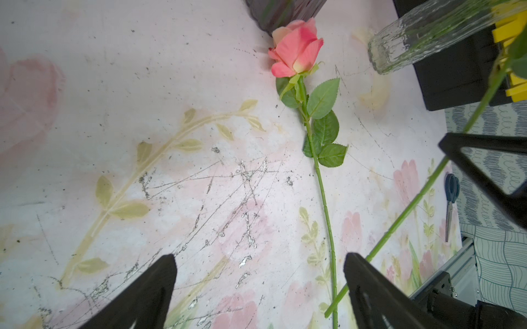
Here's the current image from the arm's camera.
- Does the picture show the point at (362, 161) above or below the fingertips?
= above
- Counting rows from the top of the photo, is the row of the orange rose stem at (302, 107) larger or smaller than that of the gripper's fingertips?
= smaller
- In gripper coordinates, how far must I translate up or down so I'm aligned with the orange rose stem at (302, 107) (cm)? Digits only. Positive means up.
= 3.2
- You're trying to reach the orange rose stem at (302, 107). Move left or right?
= right
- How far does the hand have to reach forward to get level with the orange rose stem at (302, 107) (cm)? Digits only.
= 20.0
